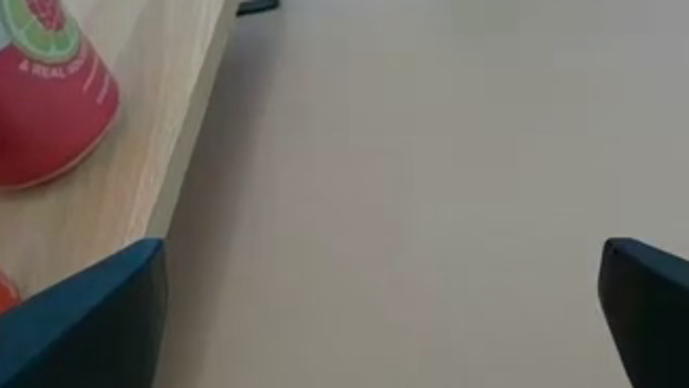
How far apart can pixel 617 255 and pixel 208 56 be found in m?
0.225

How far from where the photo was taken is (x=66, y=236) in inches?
9.37

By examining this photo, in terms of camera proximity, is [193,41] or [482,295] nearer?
[482,295]

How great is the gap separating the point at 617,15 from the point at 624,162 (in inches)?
3.43

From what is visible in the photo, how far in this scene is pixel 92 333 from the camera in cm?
7.9

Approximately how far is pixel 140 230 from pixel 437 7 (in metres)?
0.195

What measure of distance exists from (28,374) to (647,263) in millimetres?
79

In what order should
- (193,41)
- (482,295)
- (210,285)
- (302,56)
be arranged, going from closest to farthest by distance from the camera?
1. (482,295)
2. (210,285)
3. (193,41)
4. (302,56)

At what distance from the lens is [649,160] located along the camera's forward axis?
252mm

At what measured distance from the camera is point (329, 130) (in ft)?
1.017

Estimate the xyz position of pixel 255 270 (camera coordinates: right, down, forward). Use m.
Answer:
(-0.035, 0.029, 0.269)

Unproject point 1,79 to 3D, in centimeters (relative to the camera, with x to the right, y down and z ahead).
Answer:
(-11.3, -3.8, 22.0)

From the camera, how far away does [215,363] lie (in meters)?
0.246

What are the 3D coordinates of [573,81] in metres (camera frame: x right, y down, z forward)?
(0.095, -0.047, 0.288)

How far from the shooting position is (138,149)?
0.855ft

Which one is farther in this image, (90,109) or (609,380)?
(90,109)

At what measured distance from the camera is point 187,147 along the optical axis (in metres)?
0.267

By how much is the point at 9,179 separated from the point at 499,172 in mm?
184

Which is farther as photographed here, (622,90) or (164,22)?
(164,22)

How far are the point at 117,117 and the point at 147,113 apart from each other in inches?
0.58

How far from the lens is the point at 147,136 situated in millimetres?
265

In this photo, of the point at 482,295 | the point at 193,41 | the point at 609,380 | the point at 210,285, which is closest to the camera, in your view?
the point at 609,380

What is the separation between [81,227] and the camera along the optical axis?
0.781ft
